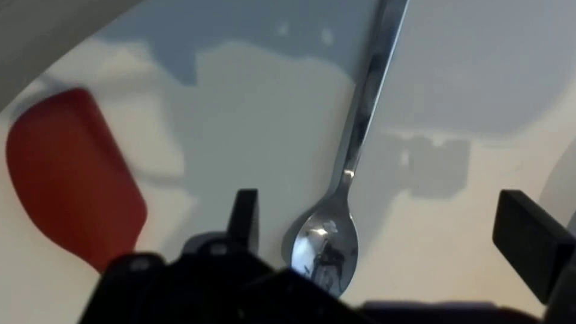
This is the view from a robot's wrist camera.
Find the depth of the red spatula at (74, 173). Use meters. ~0.248 meters
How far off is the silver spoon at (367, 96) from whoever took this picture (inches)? ~9.5 inches
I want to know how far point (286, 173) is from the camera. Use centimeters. ~25.9 centimeters
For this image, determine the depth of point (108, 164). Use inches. ~9.9 inches
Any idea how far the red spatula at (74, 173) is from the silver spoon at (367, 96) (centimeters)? ~16.9 centimeters
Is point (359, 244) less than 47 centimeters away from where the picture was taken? Yes
